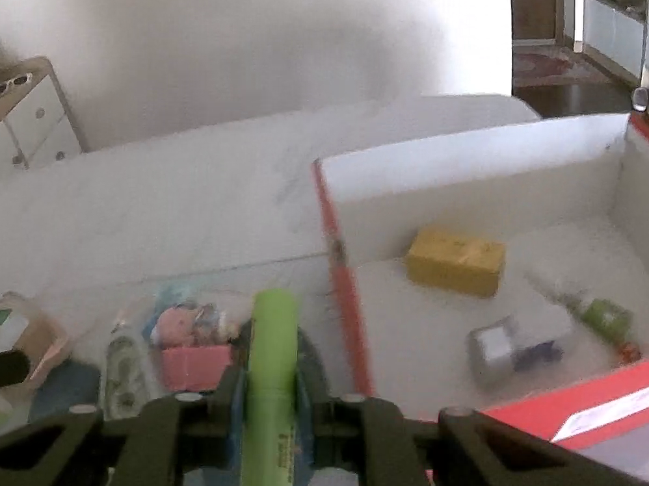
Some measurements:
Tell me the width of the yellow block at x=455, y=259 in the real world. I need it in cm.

Approximately 4.4 cm

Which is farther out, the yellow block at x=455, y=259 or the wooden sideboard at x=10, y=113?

The wooden sideboard

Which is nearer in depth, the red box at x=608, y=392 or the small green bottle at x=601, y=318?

The red box

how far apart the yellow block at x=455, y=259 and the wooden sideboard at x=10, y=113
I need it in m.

Approximately 1.040 m

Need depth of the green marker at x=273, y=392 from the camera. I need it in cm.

Approximately 13.2 cm

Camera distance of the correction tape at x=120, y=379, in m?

Approximately 0.327 m

